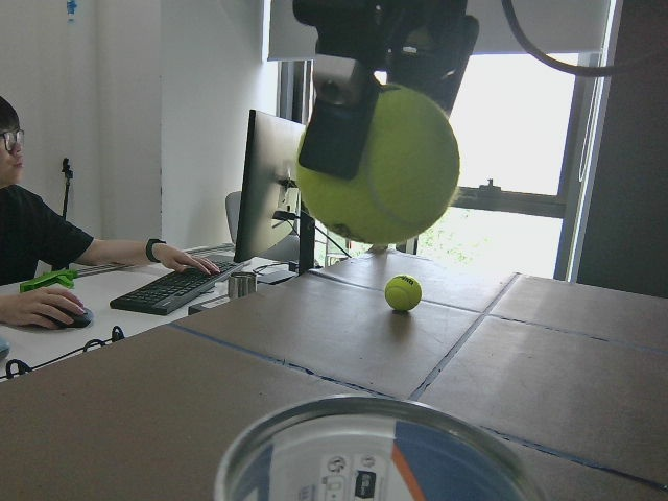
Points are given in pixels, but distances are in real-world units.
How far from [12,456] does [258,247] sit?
0.738 metres

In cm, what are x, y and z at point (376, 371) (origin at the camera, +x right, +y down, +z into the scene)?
(5.5, 15.5, 64.0)

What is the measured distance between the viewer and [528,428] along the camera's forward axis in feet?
1.727

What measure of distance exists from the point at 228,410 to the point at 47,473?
6.79 inches

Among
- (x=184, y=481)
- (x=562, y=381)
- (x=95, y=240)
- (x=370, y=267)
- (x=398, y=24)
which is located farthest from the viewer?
(x=95, y=240)

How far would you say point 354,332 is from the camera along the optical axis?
77.0 centimetres

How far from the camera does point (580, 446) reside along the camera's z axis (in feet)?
1.638

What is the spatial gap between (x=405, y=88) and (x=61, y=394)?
1.616 feet

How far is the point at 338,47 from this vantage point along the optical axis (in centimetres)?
27.0

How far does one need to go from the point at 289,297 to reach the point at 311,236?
0.338m

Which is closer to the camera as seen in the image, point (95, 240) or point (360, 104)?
point (360, 104)

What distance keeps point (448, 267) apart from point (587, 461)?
0.813 m

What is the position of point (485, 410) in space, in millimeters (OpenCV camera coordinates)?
(174, 181, 558)

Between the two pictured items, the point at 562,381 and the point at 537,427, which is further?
the point at 562,381

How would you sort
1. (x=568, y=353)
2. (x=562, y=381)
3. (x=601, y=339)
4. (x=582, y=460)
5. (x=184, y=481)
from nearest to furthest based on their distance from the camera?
(x=184, y=481)
(x=582, y=460)
(x=562, y=381)
(x=568, y=353)
(x=601, y=339)

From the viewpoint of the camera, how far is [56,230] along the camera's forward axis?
1.382 m

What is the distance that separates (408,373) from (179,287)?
755 millimetres

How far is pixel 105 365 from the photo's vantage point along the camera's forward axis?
60.2 centimetres

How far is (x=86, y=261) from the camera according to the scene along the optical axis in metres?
1.445

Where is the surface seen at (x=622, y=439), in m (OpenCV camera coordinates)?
(0.307, 0.199, 0.515)

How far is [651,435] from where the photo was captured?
52.6 cm

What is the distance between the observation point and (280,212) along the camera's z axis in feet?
4.086

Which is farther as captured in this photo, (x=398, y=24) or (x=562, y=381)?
(x=562, y=381)
